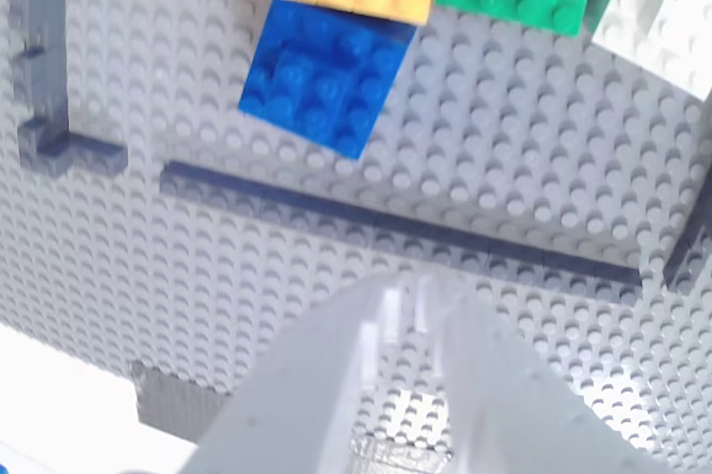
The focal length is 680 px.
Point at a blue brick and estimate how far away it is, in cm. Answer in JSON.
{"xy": [324, 68], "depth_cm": 14.3}
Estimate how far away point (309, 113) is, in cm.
14.8
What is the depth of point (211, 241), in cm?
21.0
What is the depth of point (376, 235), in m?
0.183
